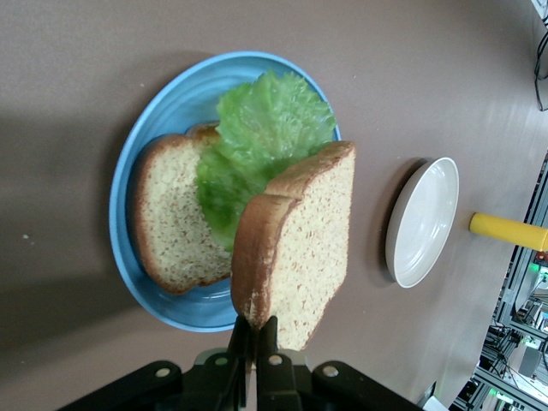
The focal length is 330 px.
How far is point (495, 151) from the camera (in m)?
0.740
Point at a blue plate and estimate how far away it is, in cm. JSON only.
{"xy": [187, 102], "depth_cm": 19.9}
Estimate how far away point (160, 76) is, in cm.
19.7
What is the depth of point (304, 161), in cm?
17.1
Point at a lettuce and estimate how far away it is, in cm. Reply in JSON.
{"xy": [276, 123], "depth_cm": 17.4}
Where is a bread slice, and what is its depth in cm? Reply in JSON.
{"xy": [180, 256], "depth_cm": 21.1}
